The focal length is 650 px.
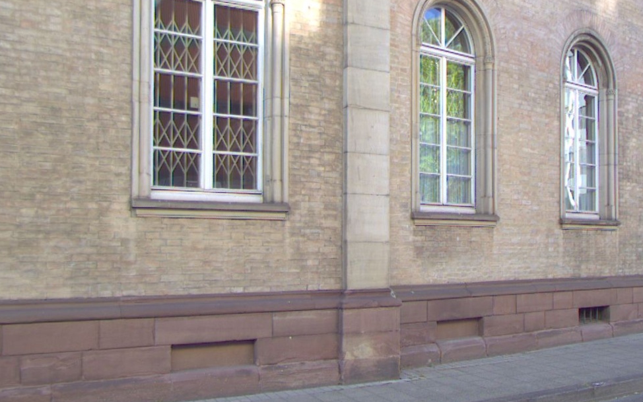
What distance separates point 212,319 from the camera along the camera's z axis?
6.25 meters

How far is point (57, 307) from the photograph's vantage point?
567 cm

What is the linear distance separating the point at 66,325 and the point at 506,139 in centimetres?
607

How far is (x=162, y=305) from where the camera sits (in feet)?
19.7

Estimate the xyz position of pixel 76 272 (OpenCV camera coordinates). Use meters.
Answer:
(-2.16, 0.61, 5.80)

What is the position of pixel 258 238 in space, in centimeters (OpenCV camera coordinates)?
(-63, 37, 662)

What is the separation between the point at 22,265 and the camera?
18.3 ft

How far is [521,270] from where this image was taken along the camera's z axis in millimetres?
9077

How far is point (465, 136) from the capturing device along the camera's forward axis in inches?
347

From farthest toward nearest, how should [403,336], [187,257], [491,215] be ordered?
[491,215]
[403,336]
[187,257]

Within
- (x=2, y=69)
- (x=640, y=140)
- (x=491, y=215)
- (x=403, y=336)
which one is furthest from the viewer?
(x=640, y=140)

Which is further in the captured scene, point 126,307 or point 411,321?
point 411,321

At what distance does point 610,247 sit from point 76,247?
27.1 ft

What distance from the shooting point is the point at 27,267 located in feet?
18.5

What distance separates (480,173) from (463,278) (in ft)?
4.63

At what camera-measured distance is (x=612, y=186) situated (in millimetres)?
10431

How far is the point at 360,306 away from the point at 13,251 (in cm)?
332

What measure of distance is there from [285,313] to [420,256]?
212 centimetres

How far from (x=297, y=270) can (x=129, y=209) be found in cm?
177

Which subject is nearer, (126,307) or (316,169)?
(126,307)

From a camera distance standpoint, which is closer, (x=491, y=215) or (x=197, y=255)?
(x=197, y=255)

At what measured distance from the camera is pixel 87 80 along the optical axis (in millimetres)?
5905

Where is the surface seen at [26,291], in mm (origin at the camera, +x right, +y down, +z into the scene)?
(-2510, 745, 5624)
